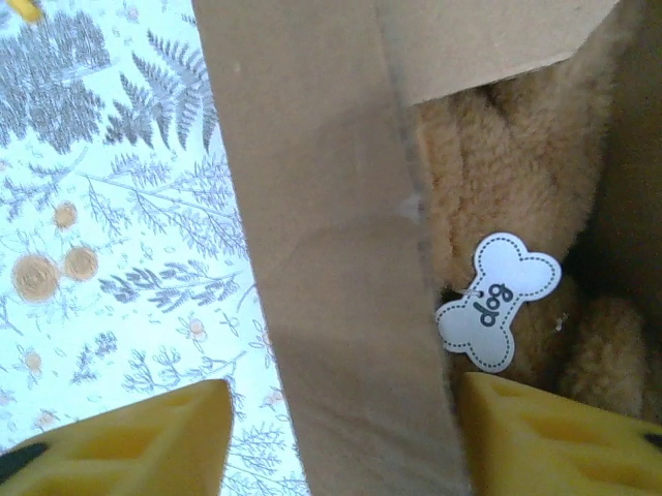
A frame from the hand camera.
[request] Report the depth value at the spot at (210,97).
[reply] roughly 29.7 cm
[request] Can you tell me which is farther away, the spot at (86,369) or the spot at (608,415)?
[reply] the spot at (86,369)
[request] Find the distance between the spot at (17,60) and the camera.
[reply] roughly 31.1 cm
[request] Q: distance between the spot at (608,415) and the spot at (81,340)?
[reply] roughly 34.9 cm
[request] 70 cm — is the spot at (46,229) closer than that to the camera? Answer yes or no.
[reply] yes
[request] For this image, determine the depth of the spot at (157,49).
[reply] roughly 30.0 cm
